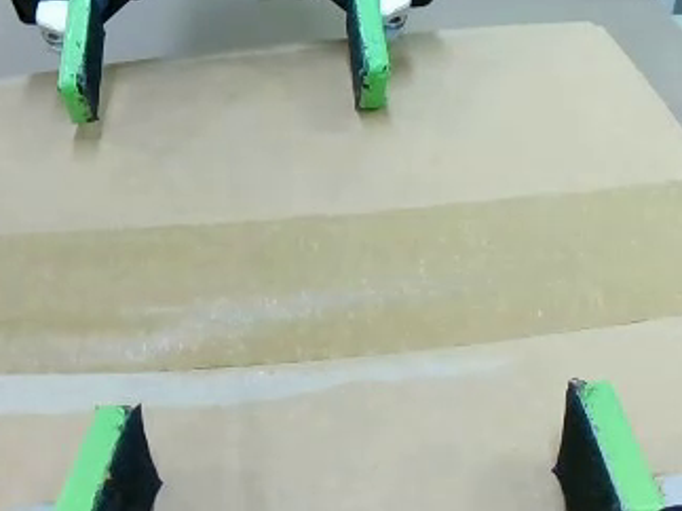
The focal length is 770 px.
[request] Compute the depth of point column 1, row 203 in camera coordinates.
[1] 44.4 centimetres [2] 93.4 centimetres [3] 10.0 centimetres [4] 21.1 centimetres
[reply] 4
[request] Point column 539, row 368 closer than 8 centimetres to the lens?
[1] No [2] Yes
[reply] 1
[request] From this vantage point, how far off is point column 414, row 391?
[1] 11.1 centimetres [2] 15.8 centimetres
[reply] 2
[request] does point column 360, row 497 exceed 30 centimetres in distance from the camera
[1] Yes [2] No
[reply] 2
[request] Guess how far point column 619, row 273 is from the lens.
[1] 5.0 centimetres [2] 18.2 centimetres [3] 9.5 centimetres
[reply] 2
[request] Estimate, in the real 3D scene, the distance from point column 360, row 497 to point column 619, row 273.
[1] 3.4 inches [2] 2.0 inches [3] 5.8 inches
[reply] 1
